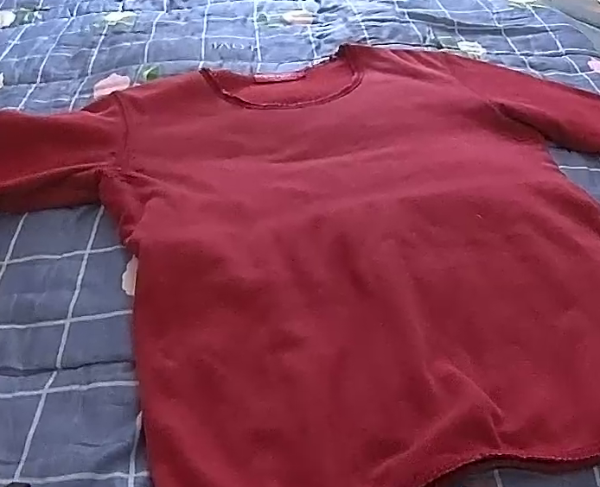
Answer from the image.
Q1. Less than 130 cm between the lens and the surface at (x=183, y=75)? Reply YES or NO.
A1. YES

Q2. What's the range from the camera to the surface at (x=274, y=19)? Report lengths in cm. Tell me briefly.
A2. 85.8 cm from the camera.

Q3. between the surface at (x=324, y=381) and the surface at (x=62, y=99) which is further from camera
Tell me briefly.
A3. It would be the surface at (x=62, y=99).

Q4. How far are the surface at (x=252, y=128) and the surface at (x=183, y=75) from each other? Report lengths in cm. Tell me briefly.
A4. Looks like 12.0 cm.

